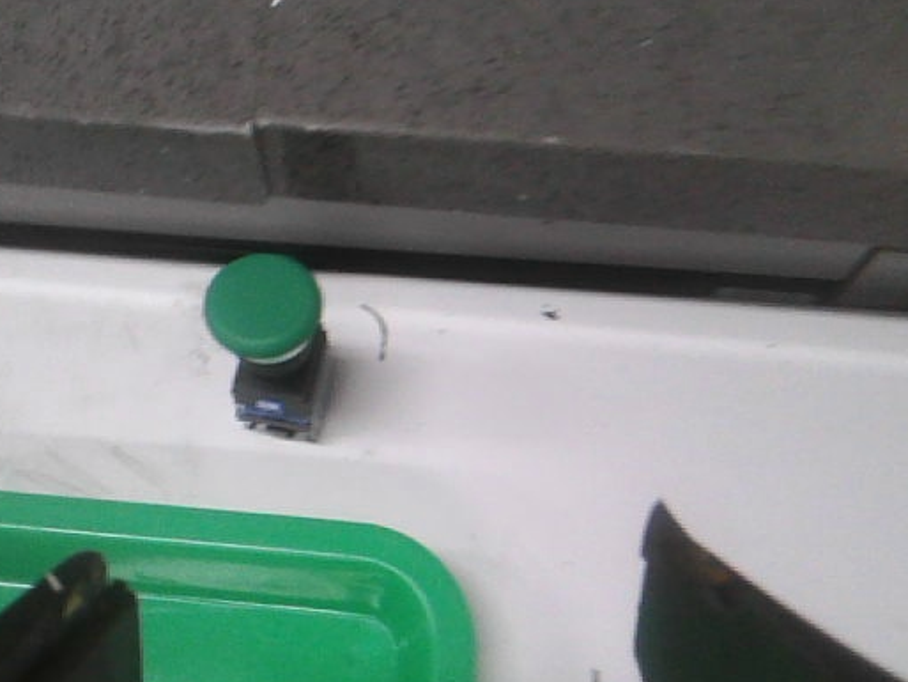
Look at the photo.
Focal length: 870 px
### What would you say the width of the green button is in inches?
1.4 inches

### What's the z-distance of the green button from the camera in inches?
10.8 inches

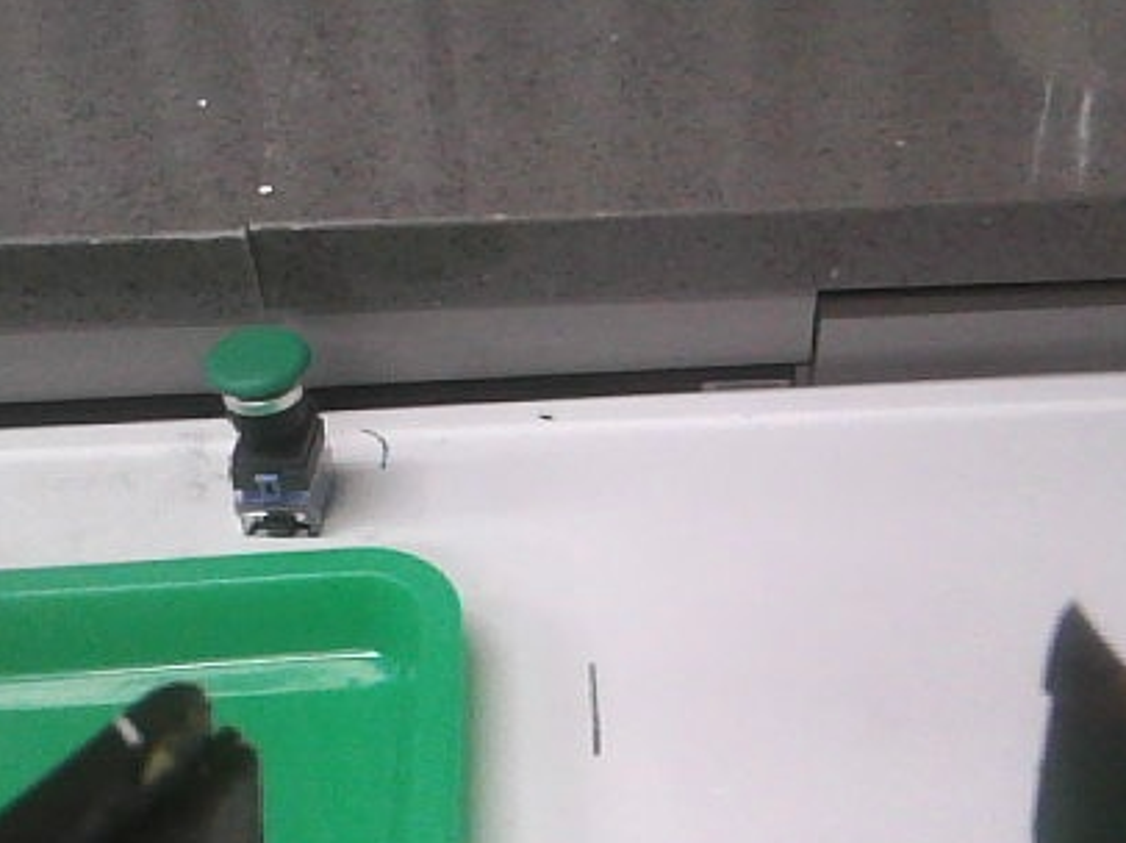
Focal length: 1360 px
### What's the z-distance of the green button from the camera in inches?
19.4 inches

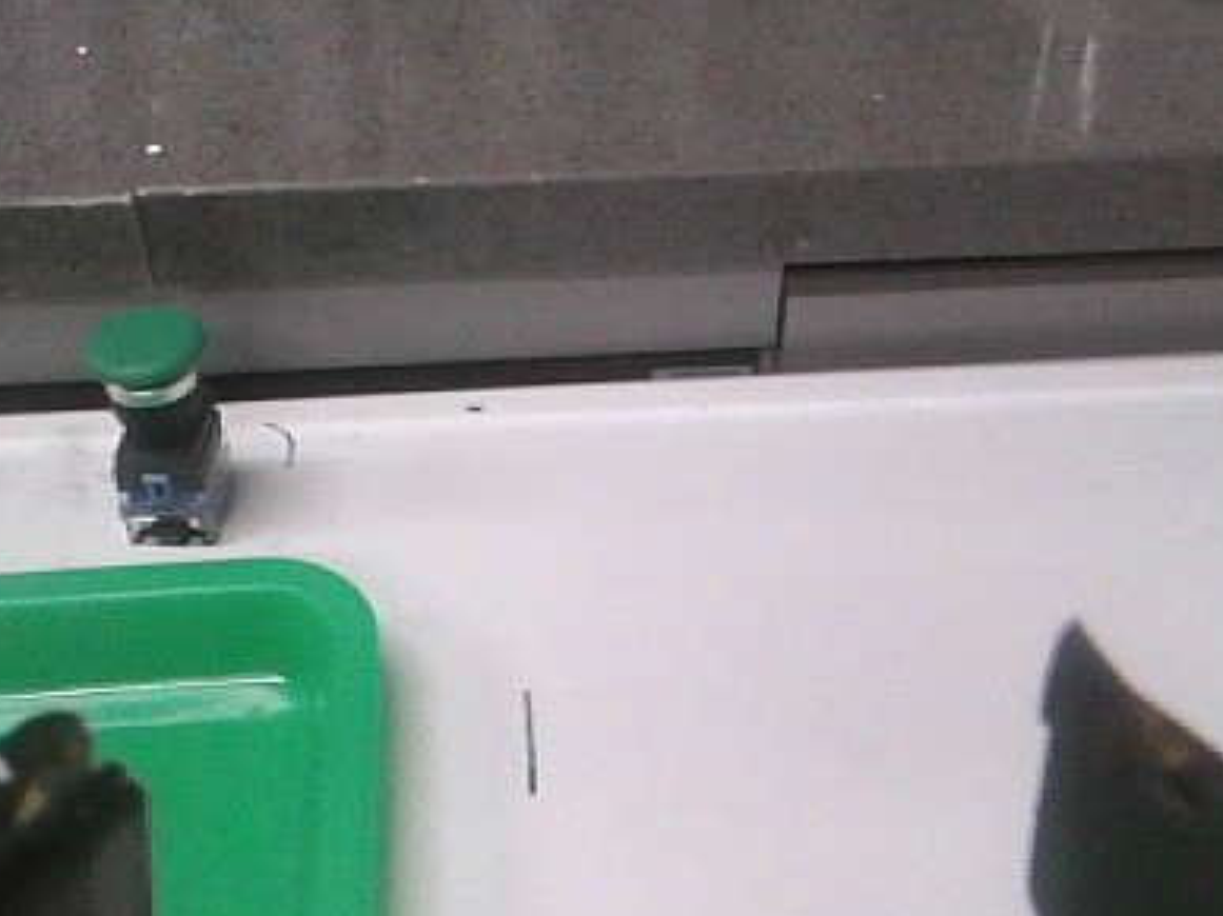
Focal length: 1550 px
### What's the z-distance of the green button from the camera in inches?
19.4 inches

